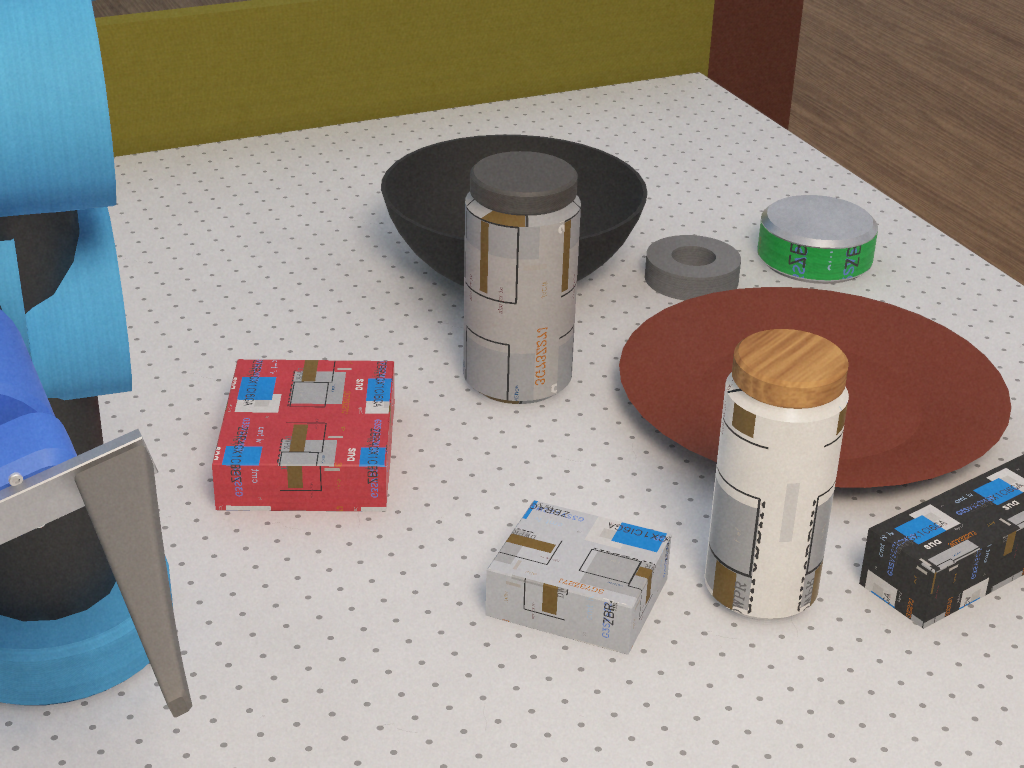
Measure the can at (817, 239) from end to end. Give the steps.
Actual size ≈ 8.4 cm
Endpoints: (759, 232), (875, 246)
Apparent size = √((875 - 759)² + (246 - 232)²) = 117 px
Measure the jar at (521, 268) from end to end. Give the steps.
Actual size ≈ 15.6 cm
Endpoints: (519, 403), (523, 151)
Apparent size = √((523 - 519)² + (403 - 151)²) = 252 px
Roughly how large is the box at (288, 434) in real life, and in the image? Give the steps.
Actual size ≈ 9.8 cm
Endpoints: (219, 434), (391, 436)
Apparent size = √((391 - 219)² + (436 - 434)²) = 172 px
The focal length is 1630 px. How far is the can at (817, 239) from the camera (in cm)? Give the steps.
Depth = focal length · actual size / apparent size = 1630 · 8.4 / 117 = 117.0 cm
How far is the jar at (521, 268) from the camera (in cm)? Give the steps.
Depth = focal length · actual size / apparent size = 1630 · 15.6 / 252 = 100.9 cm
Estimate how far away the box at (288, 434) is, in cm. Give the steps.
Depth = focal length · actual size / apparent size = 1630 · 9.8 / 172 = 92.9 cm
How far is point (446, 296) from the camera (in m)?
1.150
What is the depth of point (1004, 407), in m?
1.005
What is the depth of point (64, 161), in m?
0.627
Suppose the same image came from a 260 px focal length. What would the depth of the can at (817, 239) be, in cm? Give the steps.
Depth = focal length · actual size / apparent size = 260 · 8.4 / 117 = 18.7 cm
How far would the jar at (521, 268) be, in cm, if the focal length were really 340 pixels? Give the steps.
Depth = focal length · actual size / apparent size = 340 · 15.6 / 252 = 21.0 cm
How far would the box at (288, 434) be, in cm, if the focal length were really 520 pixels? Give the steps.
Depth = focal length · actual size / apparent size = 520 · 9.8 / 172 = 29.6 cm
